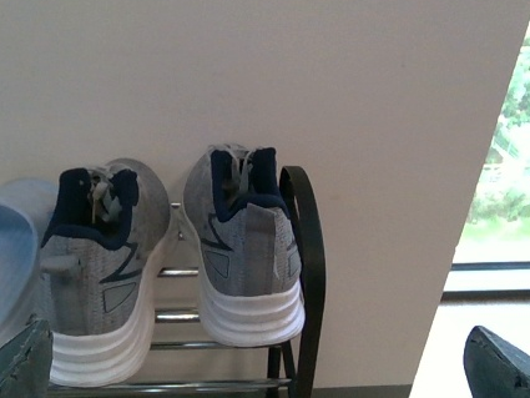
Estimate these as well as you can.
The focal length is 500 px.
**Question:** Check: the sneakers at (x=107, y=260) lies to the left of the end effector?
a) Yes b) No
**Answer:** a)

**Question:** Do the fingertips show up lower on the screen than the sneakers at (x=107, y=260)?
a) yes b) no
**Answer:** a)

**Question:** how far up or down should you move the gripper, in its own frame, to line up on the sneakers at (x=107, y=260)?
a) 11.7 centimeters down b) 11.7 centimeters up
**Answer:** a)

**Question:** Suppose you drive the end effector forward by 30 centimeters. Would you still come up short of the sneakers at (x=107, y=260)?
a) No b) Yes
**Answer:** a)

